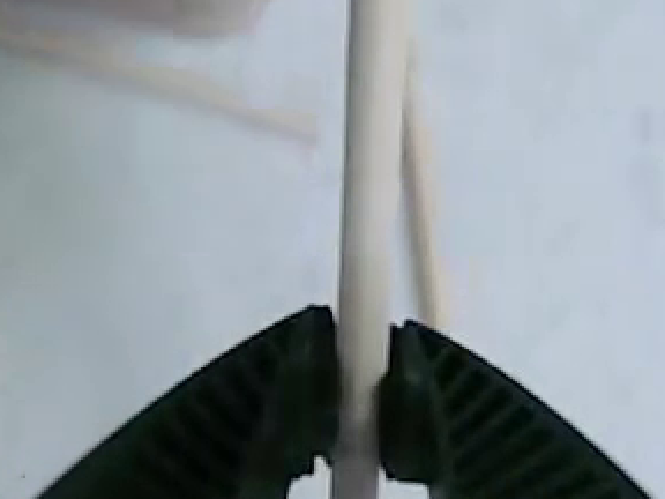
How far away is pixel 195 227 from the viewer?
0.842 ft

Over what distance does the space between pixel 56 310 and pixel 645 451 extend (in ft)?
0.480

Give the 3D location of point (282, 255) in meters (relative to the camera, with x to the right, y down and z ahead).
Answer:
(-0.012, 0.001, 0.257)

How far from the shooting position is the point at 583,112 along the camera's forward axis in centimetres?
26.7

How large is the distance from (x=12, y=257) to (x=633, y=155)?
0.513 feet

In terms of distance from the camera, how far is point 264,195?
0.849ft

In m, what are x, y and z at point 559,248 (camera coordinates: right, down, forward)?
(0.058, 0.000, 0.261)

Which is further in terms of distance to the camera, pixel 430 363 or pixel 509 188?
pixel 509 188

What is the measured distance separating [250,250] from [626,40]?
0.374ft

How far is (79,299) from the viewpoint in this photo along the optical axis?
0.828ft

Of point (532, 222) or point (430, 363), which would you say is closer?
point (430, 363)

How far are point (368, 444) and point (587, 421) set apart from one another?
0.132 meters

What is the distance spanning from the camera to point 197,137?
0.853 ft

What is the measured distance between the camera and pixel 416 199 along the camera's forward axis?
26.1cm

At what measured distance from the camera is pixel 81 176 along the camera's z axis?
10.12 inches

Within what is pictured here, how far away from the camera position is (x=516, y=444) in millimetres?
111
